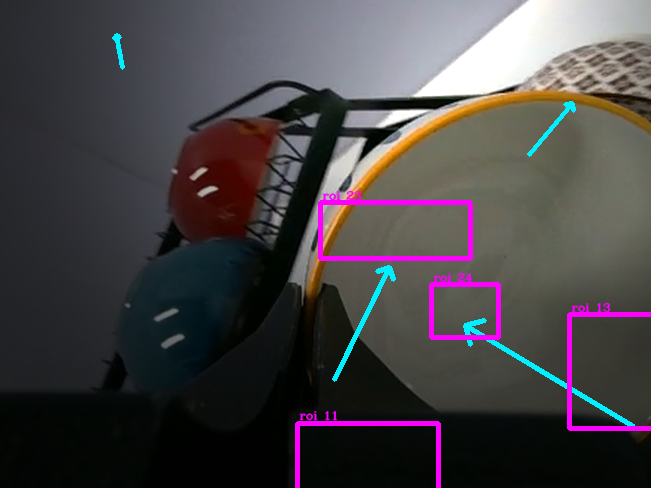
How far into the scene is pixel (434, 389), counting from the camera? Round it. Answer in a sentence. Pixel (434, 389) is at a depth of 19 cm.
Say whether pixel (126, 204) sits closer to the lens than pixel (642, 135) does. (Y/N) N
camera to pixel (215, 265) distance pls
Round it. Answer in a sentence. The camera sees pixel (215, 265) at a depth of 32 cm.
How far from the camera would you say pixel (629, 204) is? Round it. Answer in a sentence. The photo places pixel (629, 204) at a depth of 17 cm.
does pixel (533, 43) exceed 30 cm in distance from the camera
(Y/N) Y
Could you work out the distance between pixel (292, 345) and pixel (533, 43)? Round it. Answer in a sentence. From pixel (292, 345) to pixel (533, 43) it is 45 cm.
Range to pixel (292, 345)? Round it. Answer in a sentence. In this image, the depth of pixel (292, 345) is roughly 10 cm.
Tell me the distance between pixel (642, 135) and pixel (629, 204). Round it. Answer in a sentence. Pixel (642, 135) and pixel (629, 204) are 3 cm apart.
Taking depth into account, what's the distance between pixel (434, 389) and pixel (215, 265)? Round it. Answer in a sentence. Measured point to point, pixel (434, 389) and pixel (215, 265) are 17 cm apart.
